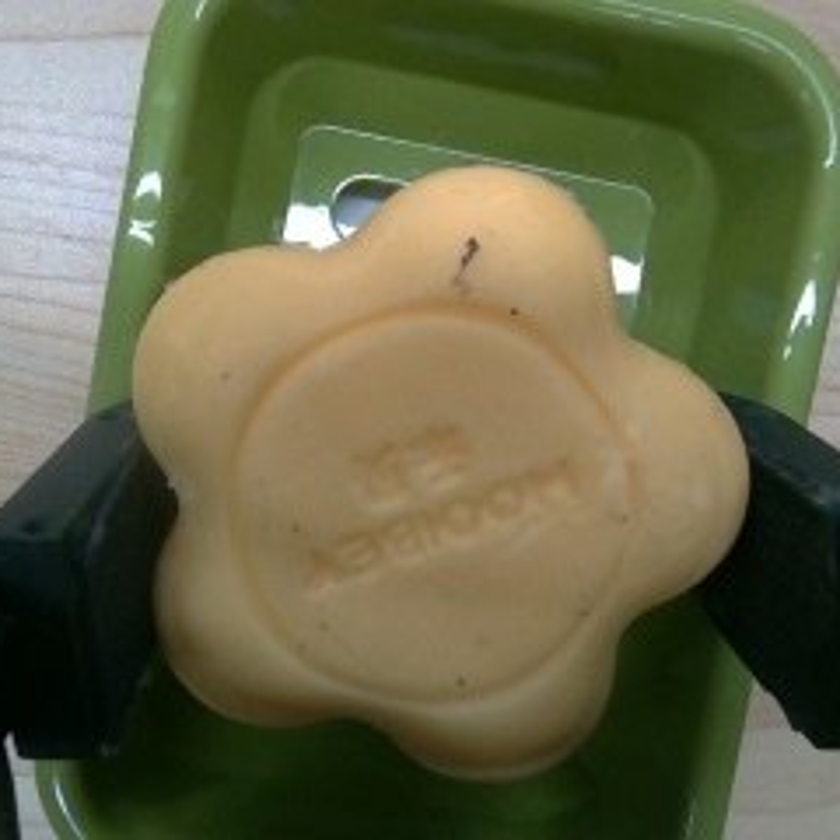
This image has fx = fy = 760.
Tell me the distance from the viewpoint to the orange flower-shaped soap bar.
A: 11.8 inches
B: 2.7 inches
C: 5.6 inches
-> B
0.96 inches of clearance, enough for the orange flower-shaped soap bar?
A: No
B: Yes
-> A
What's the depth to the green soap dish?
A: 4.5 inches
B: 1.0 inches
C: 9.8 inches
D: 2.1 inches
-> A
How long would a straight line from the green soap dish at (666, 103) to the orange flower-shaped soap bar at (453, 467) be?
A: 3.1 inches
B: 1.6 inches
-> A
